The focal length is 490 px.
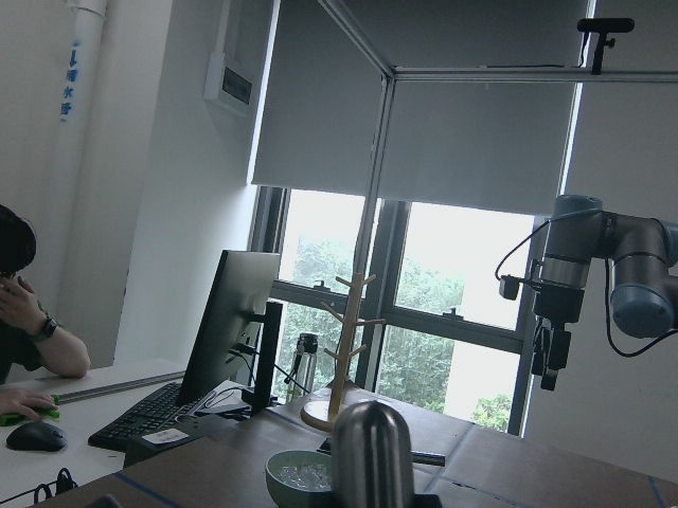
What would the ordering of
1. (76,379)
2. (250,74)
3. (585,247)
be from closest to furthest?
(585,247)
(76,379)
(250,74)

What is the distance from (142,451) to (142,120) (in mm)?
1712

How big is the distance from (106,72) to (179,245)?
873 millimetres

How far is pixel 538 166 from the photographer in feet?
7.92

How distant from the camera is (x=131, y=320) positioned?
7.502 ft

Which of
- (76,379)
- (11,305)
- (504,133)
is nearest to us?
(11,305)

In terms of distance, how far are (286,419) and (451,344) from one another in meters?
1.90

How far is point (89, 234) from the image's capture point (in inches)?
90.57

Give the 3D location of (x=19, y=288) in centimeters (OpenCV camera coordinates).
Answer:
(-73.2, 7.2, 112.4)

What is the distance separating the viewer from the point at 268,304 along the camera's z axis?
3.994 feet

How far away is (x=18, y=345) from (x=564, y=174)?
2.29 metres

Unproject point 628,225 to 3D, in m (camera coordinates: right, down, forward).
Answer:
(0.513, -0.055, 0.874)

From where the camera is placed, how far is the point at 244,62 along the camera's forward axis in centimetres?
273.6

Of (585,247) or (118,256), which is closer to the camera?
(585,247)

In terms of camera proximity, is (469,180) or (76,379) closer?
(76,379)

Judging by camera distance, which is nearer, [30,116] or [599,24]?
[599,24]

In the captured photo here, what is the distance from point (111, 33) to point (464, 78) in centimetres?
178.5

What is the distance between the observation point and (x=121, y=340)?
2.24 metres

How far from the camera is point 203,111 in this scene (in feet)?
8.27

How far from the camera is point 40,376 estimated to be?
1339mm

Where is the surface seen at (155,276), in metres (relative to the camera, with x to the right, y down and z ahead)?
(-0.891, 0.096, 2.382)

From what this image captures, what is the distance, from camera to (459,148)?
2554 millimetres

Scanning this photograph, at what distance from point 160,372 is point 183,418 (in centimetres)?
48.5
